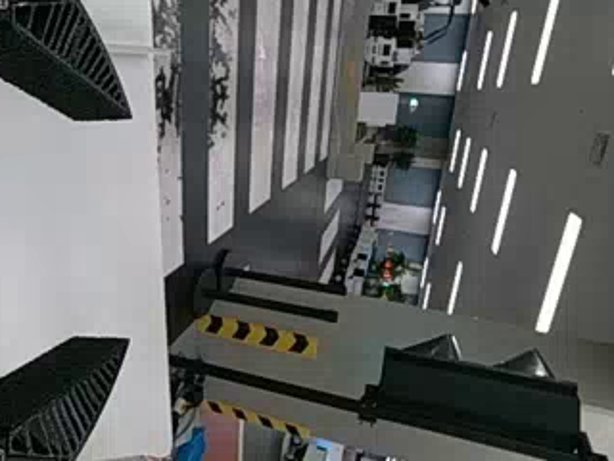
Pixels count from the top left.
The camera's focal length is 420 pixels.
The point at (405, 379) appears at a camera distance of 171.5 centimeters.
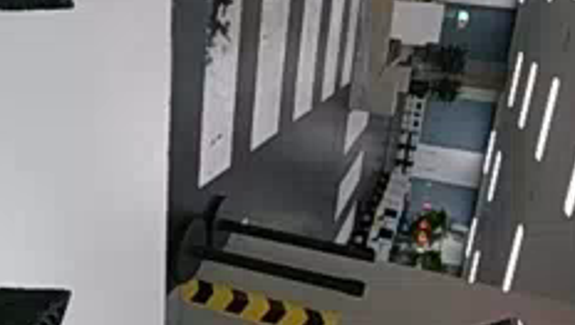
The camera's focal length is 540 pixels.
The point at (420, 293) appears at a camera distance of 293.6 centimeters.
